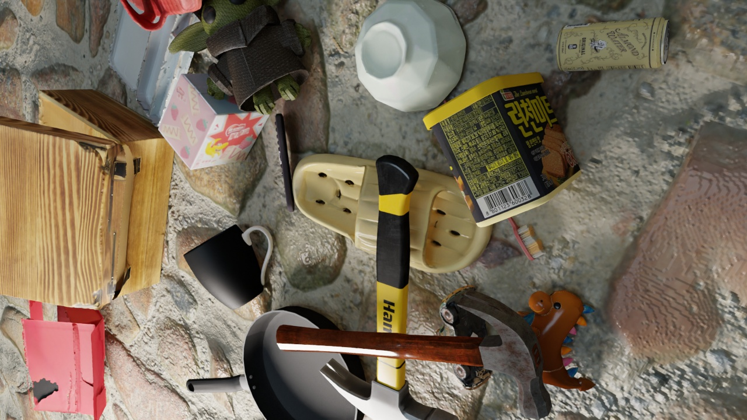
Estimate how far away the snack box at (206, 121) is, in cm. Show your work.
Edges: (168, 102), (247, 155)
Actual size ≈ 12.2 cm
Size in pixels = √((247 - 168)² + (155 - 102)²) = 95 px
Focal length ≈ 540 px
Depth = focal length × actual size / size in pixels = 540 × 12.2 / 95 = 69.3 cm
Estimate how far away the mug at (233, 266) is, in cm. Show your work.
Edges: (199, 282), (272, 238)
Actual size ≈ 11.9 cm
Size in pixels = √((272 - 199)² + (282 - 238)²) = 85 px
Depth = focal length × actual size / size in pixels = 540 × 11.9 / 85 = 75.6 cm
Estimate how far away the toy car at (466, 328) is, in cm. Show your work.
Edges: (451, 293), (480, 386)
Actual size ≈ 10.5 cm
Size in pixels = √((480 - 451)² + (386 - 293)²) = 97 px
Depth = focal length × actual size / size in pixels = 540 × 10.5 / 97 = 58.5 cm
